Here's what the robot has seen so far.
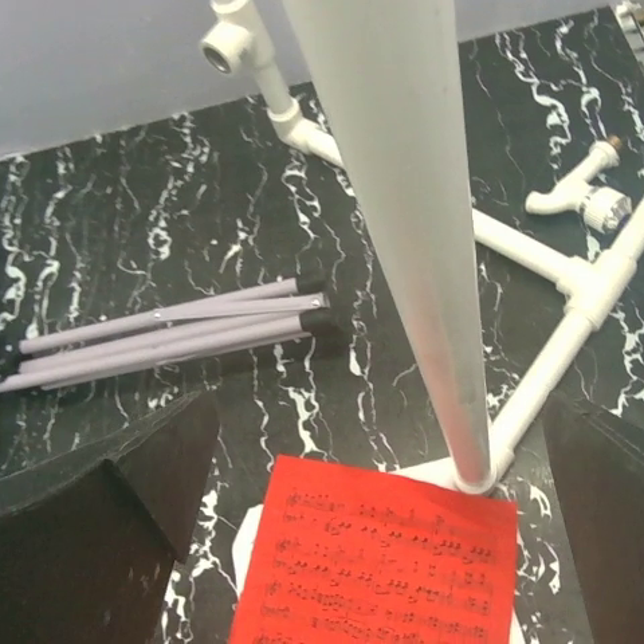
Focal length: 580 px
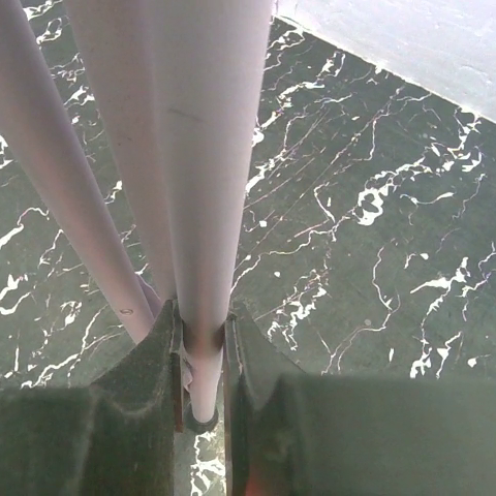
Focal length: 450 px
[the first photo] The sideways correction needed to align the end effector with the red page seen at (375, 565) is 0.007m left.
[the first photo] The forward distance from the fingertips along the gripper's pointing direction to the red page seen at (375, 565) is 0.068m.
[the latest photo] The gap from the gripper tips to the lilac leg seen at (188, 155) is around 0.075m.
